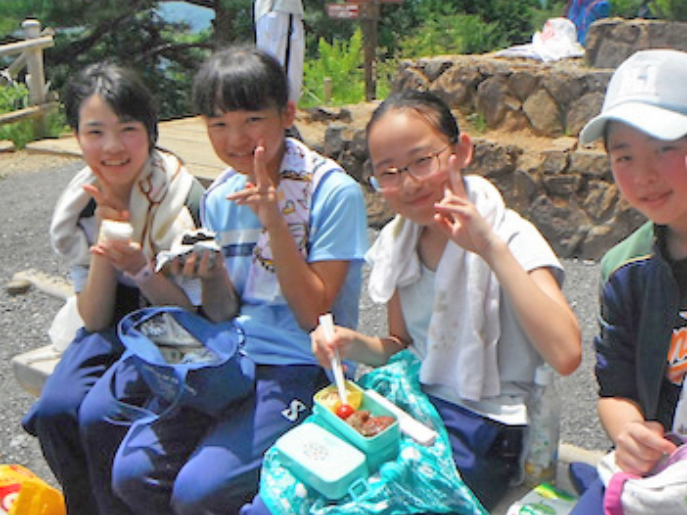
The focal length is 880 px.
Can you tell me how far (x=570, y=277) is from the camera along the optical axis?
484 centimetres

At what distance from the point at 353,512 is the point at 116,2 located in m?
13.5

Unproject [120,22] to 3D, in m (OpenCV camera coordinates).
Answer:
(-3.87, -4.10, 15.64)

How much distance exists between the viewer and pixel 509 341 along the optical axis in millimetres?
1871

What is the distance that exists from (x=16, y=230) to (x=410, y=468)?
17.0ft

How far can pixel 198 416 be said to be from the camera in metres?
2.18

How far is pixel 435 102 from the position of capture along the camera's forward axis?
1877 mm

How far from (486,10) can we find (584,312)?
9.61 metres

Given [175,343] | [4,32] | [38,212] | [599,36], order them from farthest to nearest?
[4,32]
[38,212]
[599,36]
[175,343]

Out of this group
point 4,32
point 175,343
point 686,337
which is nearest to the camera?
point 686,337

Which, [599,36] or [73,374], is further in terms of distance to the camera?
[599,36]

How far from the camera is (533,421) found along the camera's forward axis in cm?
188

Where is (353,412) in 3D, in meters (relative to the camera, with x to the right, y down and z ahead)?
(0.02, 0.32, 1.83)

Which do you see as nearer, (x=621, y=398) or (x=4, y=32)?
(x=621, y=398)

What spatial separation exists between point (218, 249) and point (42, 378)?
973 millimetres

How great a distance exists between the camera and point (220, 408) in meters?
2.10

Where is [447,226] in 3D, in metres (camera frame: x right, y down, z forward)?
(0.21, -0.06, 1.77)

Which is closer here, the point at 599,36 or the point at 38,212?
the point at 599,36

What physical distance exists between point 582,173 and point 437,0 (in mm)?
9790

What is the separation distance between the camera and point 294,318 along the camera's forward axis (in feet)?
7.19

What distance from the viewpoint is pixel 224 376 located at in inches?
80.9

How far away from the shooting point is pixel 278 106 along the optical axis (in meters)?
2.14

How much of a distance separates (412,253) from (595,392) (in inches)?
71.8
